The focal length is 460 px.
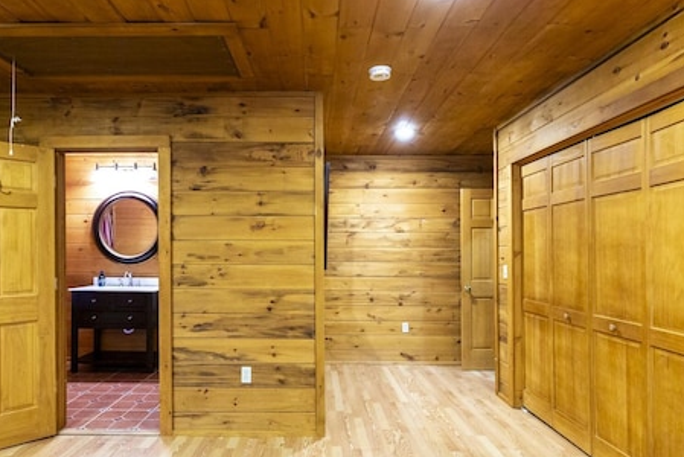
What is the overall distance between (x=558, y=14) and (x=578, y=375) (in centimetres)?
210

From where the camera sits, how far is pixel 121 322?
4418 mm

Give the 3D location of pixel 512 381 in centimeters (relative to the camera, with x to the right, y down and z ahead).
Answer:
(134, 122, 372)

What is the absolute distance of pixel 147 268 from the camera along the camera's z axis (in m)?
5.00

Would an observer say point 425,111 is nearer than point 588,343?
No

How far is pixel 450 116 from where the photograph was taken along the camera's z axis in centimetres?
383

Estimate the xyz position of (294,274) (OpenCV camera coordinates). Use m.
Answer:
(-0.33, 0.32, 3.08)

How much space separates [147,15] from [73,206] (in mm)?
3603

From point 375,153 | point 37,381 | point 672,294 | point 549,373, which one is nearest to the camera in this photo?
point 672,294

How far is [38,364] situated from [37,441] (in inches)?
19.4

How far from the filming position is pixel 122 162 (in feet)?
16.4

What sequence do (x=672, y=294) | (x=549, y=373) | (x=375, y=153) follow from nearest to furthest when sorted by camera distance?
(x=672, y=294) < (x=549, y=373) < (x=375, y=153)

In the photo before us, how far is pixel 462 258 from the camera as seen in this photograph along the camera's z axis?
16.7 feet

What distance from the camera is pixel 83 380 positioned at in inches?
166

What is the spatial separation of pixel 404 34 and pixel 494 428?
265 centimetres

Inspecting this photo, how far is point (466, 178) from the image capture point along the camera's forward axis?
5.36 m

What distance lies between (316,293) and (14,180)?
207cm

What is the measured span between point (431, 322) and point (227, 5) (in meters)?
4.07

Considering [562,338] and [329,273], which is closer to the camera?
[562,338]

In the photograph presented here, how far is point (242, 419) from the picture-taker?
2977 millimetres

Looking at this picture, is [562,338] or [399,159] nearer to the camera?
[562,338]

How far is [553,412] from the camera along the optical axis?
10.6 ft

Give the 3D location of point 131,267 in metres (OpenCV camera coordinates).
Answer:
(-2.38, 0.44, 4.98)
